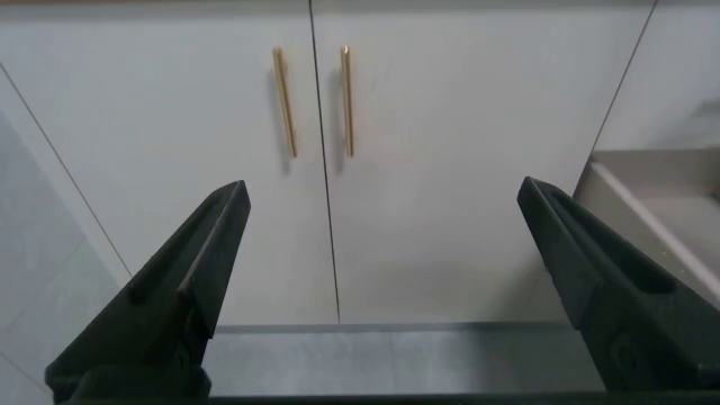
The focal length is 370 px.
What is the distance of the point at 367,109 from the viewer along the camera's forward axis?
0.485 metres

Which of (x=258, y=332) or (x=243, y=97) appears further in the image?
(x=258, y=332)

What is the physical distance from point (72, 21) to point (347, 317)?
25.73 inches

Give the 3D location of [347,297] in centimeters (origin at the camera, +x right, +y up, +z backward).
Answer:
(-2.1, -17.9, -73.9)

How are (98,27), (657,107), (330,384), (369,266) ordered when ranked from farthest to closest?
(330,384), (369,266), (657,107), (98,27)

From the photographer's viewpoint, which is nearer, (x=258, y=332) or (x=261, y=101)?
(x=261, y=101)

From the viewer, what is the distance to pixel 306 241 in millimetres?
636

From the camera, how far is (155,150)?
51.6cm

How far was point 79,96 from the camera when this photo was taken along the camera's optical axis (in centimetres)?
46.5

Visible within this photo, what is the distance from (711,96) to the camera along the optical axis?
0.486 metres

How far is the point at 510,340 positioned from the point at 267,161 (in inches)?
27.44

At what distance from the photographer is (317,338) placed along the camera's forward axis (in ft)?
2.876

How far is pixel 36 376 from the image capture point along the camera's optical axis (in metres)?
0.535

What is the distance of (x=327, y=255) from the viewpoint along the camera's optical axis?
660 millimetres

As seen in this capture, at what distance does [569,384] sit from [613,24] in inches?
27.87

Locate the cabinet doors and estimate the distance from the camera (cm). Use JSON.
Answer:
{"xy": [451, 203], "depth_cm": 59.0}

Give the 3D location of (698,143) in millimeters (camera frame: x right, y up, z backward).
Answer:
(502, 96, -533)

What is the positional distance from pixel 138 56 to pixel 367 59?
27.3cm
